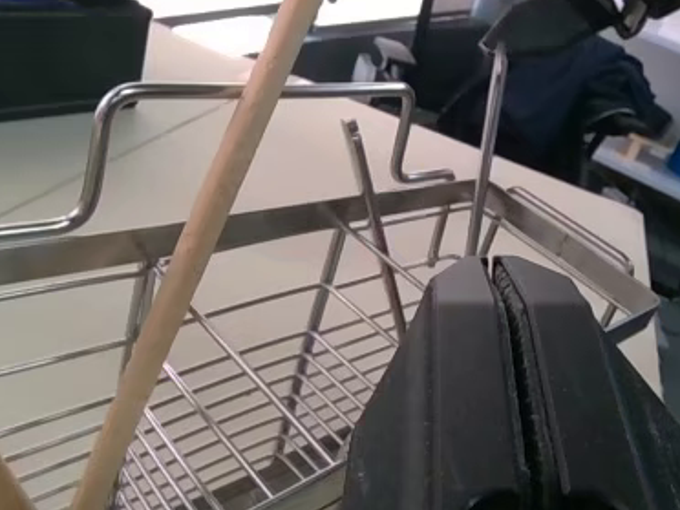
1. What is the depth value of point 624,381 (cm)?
6.7 cm
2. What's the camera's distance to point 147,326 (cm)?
16.7 cm
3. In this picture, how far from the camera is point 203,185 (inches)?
6.6 in
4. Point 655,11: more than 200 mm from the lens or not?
Yes
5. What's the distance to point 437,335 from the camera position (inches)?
2.9 in
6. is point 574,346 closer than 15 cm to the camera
Yes
